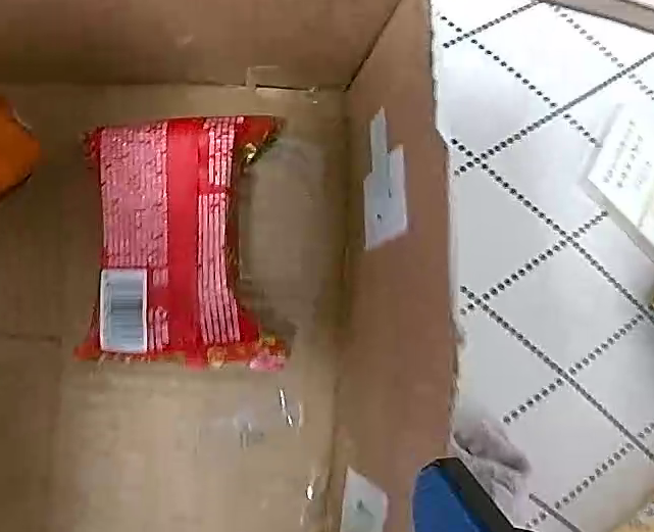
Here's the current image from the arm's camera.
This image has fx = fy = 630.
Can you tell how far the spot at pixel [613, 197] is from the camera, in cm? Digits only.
31
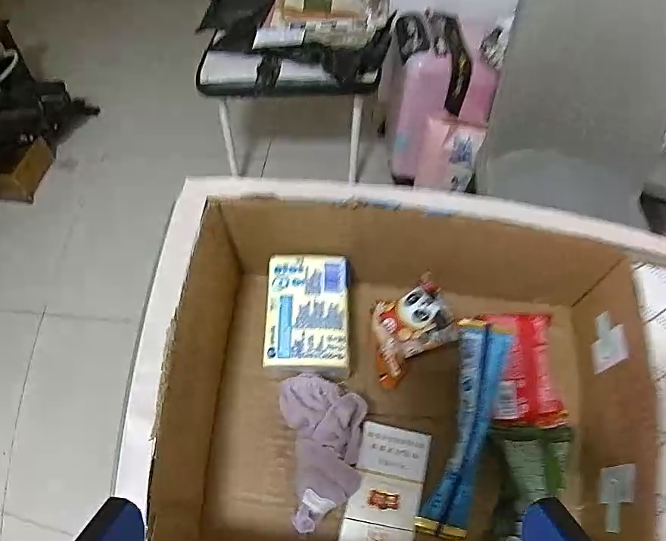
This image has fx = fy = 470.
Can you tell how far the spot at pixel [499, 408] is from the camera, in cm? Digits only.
34
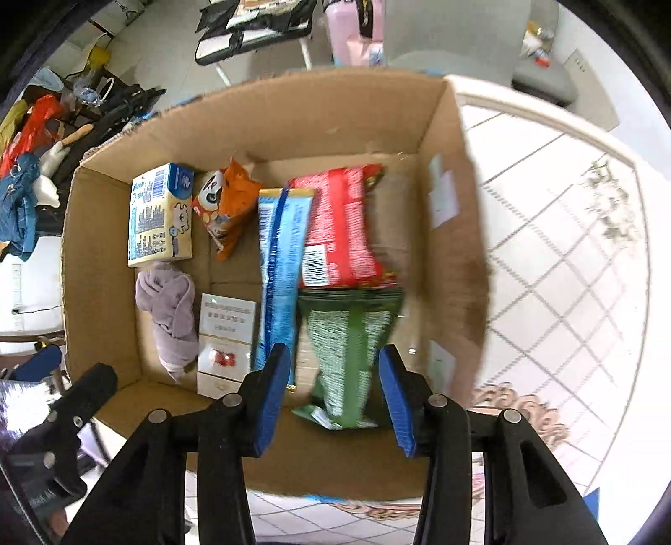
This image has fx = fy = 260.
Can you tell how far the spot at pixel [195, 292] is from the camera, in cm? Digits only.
24
